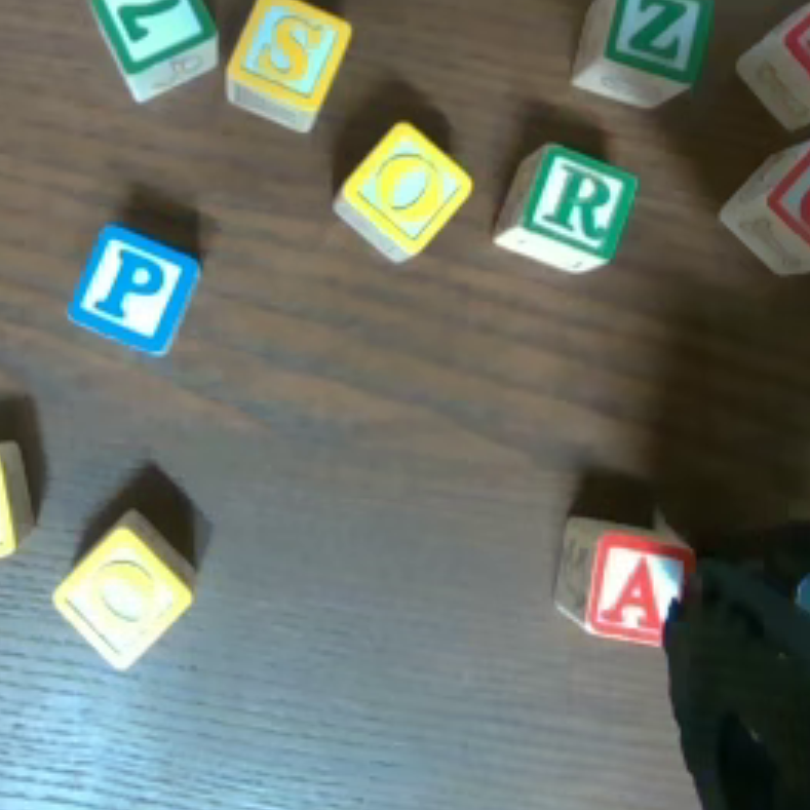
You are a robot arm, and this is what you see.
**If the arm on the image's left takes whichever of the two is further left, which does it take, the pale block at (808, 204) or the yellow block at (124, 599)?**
the yellow block

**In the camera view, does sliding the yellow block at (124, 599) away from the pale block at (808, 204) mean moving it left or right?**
left

